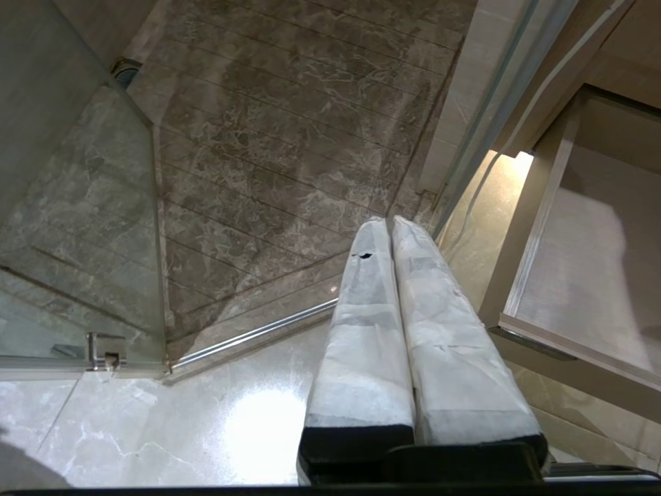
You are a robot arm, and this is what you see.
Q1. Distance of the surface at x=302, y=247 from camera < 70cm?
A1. No.

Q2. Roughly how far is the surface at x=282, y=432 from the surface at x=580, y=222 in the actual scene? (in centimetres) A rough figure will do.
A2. 66cm.

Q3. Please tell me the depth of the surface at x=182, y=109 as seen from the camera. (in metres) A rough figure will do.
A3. 1.04m.

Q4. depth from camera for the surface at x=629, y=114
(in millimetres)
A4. 610mm.

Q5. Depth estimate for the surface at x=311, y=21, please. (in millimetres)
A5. 1103mm.

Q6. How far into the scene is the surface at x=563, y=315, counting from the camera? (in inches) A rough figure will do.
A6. 27in.

